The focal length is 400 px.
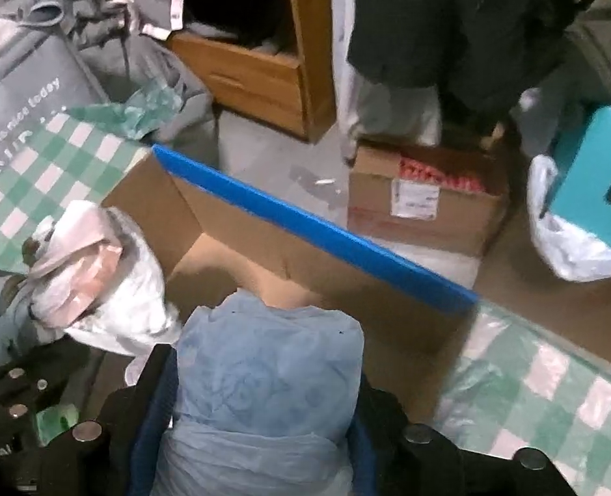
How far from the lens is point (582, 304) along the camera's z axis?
0.473 metres

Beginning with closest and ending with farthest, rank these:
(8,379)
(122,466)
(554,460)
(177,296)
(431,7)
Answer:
(122,466), (8,379), (554,460), (177,296), (431,7)

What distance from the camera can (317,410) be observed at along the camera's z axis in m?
0.088

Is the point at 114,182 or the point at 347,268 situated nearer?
the point at 347,268

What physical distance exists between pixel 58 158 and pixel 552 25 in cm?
62.4

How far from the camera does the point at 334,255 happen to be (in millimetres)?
223

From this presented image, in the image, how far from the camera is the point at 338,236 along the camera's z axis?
0.673ft

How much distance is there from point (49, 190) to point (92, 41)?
486mm

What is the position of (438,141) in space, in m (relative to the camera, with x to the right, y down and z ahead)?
(0.254, -0.199, 0.713)

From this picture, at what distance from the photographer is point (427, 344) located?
244mm

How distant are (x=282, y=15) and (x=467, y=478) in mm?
1032

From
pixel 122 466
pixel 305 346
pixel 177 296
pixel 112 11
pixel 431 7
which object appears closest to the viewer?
pixel 122 466

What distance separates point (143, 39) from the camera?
2.474 feet

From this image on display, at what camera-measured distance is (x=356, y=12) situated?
1.366ft

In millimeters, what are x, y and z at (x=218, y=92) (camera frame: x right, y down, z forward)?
(-190, -355, 850)

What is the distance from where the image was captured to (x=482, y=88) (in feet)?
1.329

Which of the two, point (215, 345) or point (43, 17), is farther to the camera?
point (43, 17)

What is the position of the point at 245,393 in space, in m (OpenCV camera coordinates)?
(-0.014, 0.035, 0.091)

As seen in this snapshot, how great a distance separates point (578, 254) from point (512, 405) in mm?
218

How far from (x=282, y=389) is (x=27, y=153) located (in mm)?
500

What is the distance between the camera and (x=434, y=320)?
213 millimetres

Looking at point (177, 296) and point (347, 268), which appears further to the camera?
point (177, 296)

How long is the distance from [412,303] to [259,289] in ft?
0.445
